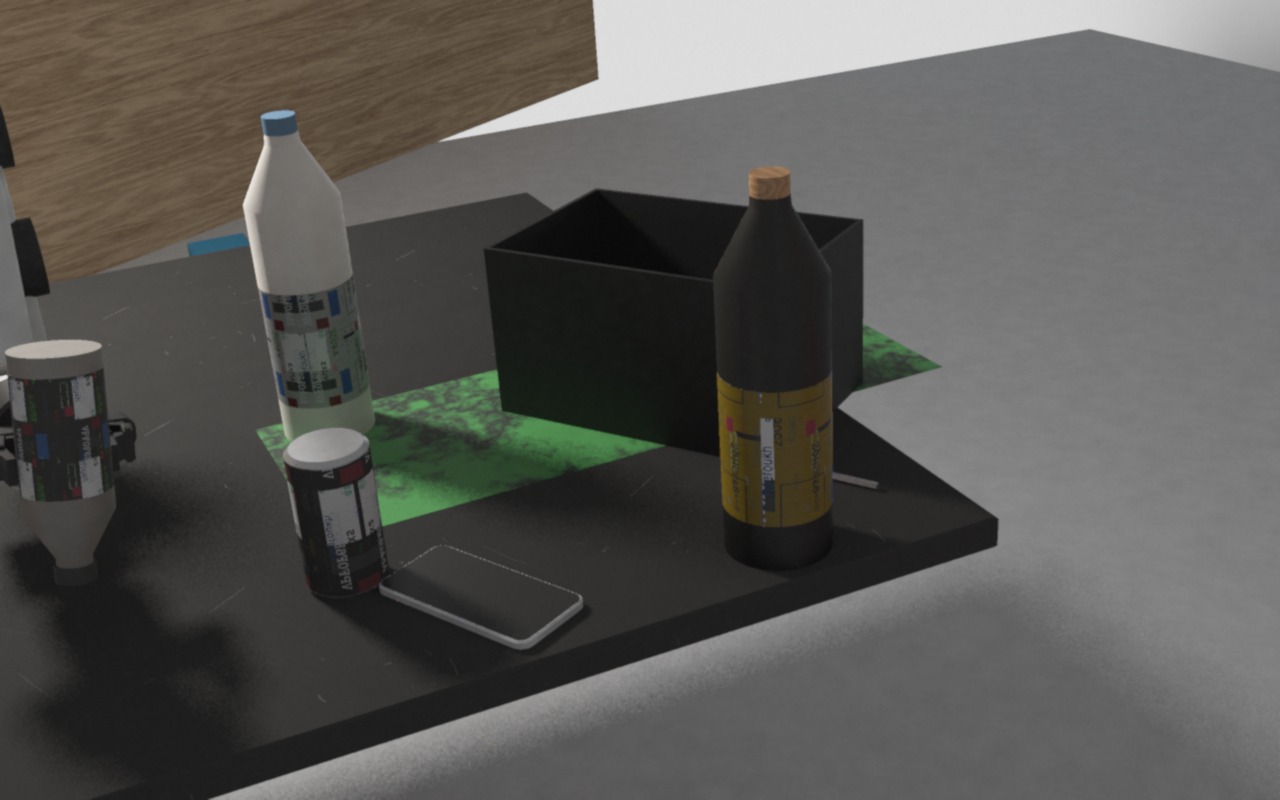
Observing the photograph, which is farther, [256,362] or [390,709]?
[256,362]

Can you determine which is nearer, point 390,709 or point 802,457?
point 390,709

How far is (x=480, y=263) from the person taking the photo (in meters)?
1.857

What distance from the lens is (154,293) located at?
1830 millimetres

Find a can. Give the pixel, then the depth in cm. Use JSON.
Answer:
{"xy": [336, 512], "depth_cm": 112.3}

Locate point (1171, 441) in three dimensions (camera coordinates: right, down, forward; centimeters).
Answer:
(116.9, 9.1, 323.5)

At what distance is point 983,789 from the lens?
2252 mm

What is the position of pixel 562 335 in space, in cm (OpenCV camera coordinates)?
(-7.3, -6.0, 137.7)

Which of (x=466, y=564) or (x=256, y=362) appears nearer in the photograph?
(x=466, y=564)

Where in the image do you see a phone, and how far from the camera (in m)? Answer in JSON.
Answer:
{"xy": [482, 596], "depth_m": 1.135}

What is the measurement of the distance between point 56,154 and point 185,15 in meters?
0.658

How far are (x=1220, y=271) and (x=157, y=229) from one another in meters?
3.319

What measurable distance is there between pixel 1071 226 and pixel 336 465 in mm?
3825

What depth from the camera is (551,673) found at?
1077 mm

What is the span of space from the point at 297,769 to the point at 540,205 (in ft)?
3.860

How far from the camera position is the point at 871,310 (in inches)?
158.62

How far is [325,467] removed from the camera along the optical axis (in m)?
1.107

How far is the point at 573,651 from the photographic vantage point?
3.539 feet

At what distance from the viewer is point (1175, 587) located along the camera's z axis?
2717 millimetres
